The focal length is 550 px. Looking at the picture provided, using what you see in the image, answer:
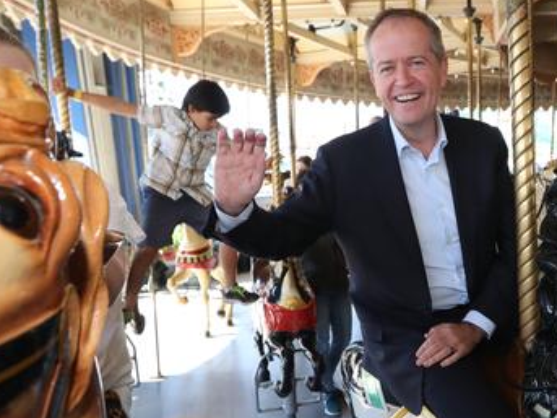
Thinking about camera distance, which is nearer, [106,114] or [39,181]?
[39,181]

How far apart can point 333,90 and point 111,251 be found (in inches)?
463

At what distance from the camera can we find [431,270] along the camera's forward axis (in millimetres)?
1381

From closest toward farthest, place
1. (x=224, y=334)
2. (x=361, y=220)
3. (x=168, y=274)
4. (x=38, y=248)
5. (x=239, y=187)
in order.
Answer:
(x=38, y=248) < (x=239, y=187) < (x=361, y=220) < (x=224, y=334) < (x=168, y=274)

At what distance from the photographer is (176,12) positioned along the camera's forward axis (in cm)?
754

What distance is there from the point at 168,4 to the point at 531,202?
706cm

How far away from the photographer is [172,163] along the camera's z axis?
12.0 feet

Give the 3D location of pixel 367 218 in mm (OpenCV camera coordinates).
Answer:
(228, 26, 1370)

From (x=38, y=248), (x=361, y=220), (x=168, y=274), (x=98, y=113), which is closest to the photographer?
(x=38, y=248)

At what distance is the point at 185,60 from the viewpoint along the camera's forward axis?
804 centimetres

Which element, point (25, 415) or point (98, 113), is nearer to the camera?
point (25, 415)

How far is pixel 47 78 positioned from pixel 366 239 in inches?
35.8

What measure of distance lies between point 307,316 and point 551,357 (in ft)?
6.48

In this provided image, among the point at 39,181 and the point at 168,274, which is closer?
the point at 39,181

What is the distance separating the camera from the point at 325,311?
338 centimetres

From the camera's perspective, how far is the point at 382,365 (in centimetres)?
134

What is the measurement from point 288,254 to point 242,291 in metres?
3.22

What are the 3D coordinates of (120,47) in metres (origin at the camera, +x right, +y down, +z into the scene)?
(-1.63, -1.68, 6.31)

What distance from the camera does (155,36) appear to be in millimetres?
7306

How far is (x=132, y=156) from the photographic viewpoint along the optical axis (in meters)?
8.07

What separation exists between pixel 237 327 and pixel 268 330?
262cm

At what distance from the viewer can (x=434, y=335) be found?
1215 mm

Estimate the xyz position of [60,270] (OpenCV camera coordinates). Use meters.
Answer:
(-0.13, 0.04, 0.35)
